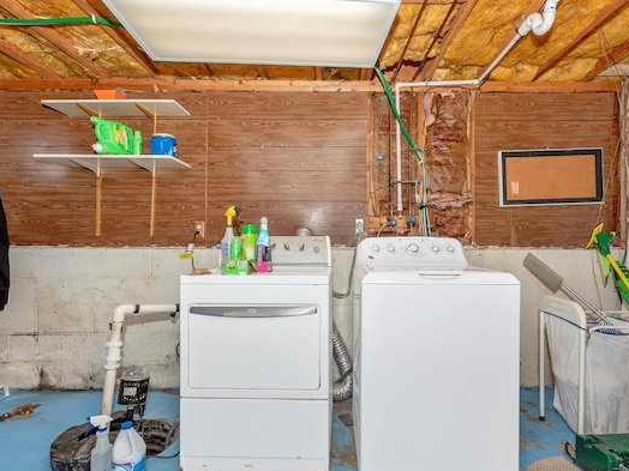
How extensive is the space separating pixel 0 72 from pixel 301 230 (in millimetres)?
2518

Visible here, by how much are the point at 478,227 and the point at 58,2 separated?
3.03 m

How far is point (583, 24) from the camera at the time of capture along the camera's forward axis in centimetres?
222

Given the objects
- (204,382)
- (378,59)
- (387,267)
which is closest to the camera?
(204,382)

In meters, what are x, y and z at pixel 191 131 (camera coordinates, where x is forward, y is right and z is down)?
(2.92, -0.94, -0.80)

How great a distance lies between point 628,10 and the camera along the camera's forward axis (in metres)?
2.08

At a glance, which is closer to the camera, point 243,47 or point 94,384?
point 243,47

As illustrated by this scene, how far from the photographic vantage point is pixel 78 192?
9.51 feet

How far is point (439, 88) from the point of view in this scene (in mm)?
2924

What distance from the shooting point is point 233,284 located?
5.92ft

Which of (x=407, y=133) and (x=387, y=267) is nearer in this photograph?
(x=387, y=267)

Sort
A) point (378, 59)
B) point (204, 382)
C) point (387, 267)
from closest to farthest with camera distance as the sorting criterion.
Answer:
1. point (204, 382)
2. point (387, 267)
3. point (378, 59)

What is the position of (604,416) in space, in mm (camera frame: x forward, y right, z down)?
(1996, 1589, 995)

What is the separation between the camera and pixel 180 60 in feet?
7.86

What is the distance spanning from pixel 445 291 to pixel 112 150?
2.18 metres

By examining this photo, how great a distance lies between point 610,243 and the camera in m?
2.83

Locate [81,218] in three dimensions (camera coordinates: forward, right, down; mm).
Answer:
(2896, -1791, -125)

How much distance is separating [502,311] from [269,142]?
2028 millimetres

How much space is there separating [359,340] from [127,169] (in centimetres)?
223

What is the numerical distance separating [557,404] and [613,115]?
223cm

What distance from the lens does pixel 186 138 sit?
2916 millimetres

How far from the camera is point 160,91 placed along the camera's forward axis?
295cm

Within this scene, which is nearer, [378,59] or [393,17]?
[393,17]
